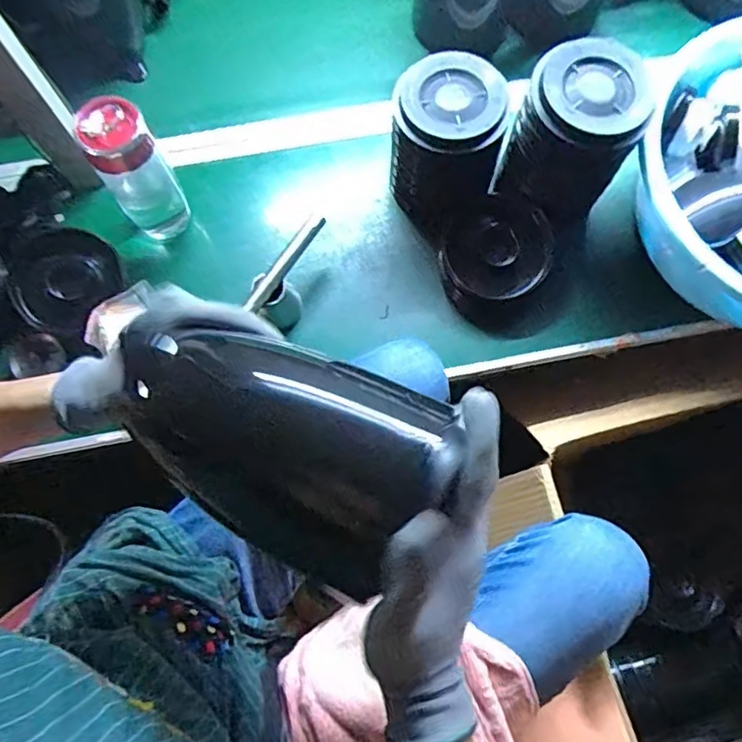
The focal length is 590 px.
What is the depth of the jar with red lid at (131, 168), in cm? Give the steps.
Opposite edges: (93, 98), (171, 240)
True size ≈ 17.2 cm
Apparent size = sqrt((171 - 93)^2 + (240 - 98)^2) = 162 px
Distance = focal length * true size / apparent size = 590 * 17.2 / 162 = 62.6 cm
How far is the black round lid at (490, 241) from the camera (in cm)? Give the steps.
Opposite edges: (441, 248), (554, 247)
True size ≈ 13.1 cm
Apparent size = sqrt((554 - 441)^2 + (248 - 247)^2) = 113 px
Distance = focal length * true size / apparent size = 590 * 13.1 / 113 = 68.4 cm
